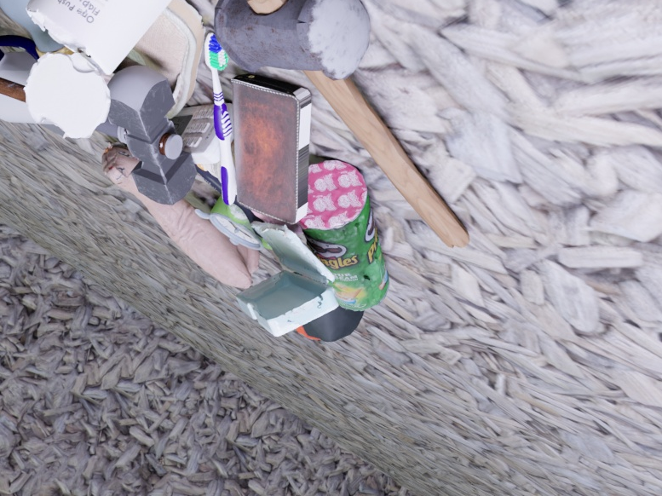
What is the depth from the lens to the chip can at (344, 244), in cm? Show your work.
Edges: (322, 160), (359, 310)
True span across the view ~ 15.9 cm
Span in the image = sqrt((359 - 322)**2 + (310 - 160)**2) = 154 px
Focal length ~ 780 px
Depth = focal length * true span / span in the image = 780 * 15.9 / 154 = 80.5 cm
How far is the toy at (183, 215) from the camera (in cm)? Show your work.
Edges: (101, 160), (252, 278)
True span across the view ~ 26.2 cm
Span in the image = sqrt((252 - 101)**2 + (278 - 160)**2) = 192 px
Depth = focal length * true span / span in the image = 780 * 26.2 / 192 = 106.4 cm
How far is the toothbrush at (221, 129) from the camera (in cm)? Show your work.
Edges: (212, 32), (233, 205)
True span across the view ~ 15.5 cm
Span in the image = sqrt((233 - 212)**2 + (205 - 32)**2) = 174 px
Depth = focal length * true span / span in the image = 780 * 15.5 / 174 = 69.5 cm
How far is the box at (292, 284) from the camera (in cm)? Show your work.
Edges: (278, 224), (278, 337)
True span across the view ~ 11.1 cm
Span in the image = 337 - 224 = 113 px
Depth = focal length * true span / span in the image = 780 * 11.1 / 113 = 76.6 cm
